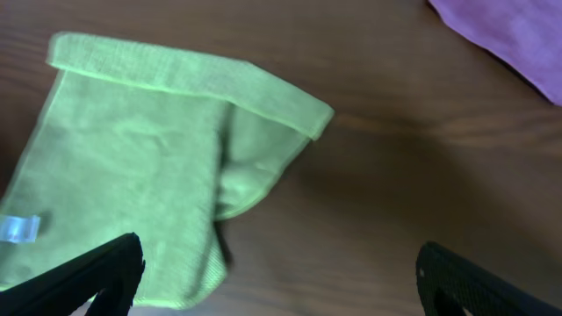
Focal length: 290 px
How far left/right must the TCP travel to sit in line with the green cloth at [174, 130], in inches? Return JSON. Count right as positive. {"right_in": -4.1}
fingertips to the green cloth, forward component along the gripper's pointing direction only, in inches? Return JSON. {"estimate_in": 7.7}
